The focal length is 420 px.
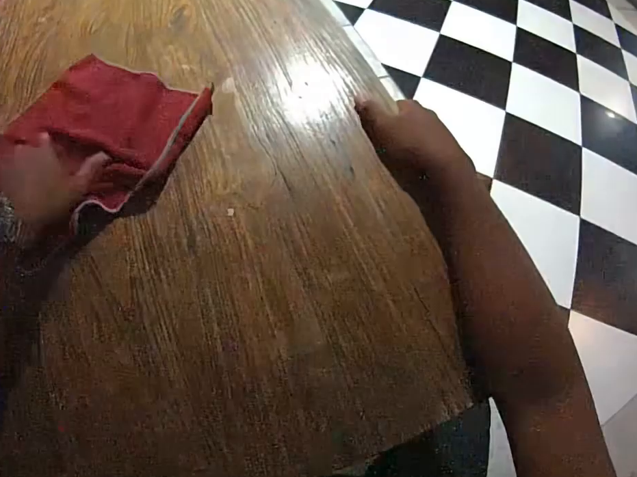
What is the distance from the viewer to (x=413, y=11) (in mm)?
1803

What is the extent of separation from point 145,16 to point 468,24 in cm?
174.3

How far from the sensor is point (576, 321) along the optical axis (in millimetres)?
1093

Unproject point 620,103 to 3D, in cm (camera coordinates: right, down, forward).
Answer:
(148.0, -60.9, 157.5)

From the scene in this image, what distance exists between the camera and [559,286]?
1156 millimetres

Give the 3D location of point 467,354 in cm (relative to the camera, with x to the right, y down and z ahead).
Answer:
(14.1, 11.3, 37.3)

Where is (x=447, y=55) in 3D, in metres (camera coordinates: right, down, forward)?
(0.581, -0.805, 1.682)

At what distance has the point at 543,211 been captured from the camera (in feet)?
4.302

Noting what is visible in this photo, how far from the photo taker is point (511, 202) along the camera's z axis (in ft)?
4.310

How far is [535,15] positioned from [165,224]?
7.652 ft

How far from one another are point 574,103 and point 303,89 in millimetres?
1669

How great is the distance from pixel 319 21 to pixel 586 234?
1301mm

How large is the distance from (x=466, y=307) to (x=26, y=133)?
56.1 centimetres

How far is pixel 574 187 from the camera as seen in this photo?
141.0 cm

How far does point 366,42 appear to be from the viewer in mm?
1641

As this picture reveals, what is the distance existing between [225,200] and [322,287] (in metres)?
0.139

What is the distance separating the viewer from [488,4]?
6.253ft

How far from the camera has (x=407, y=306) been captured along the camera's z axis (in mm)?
397

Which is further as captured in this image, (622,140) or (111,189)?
(622,140)

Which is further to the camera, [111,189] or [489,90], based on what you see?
[489,90]
